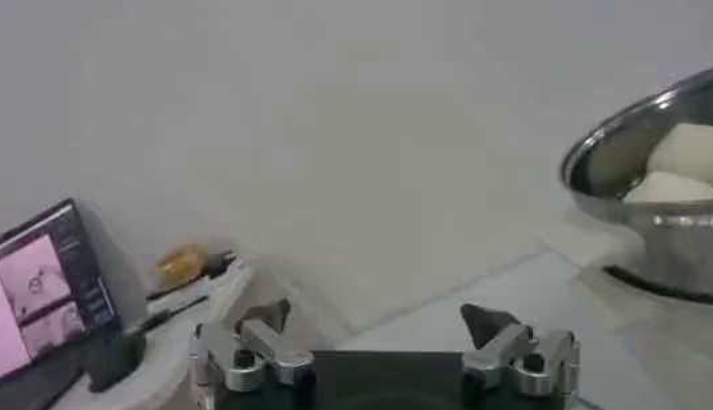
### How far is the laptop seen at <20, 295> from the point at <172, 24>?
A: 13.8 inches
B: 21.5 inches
B

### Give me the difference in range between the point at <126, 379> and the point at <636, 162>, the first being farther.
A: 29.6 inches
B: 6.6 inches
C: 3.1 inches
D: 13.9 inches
C

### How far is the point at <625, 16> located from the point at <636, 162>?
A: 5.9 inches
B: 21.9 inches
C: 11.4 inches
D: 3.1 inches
C

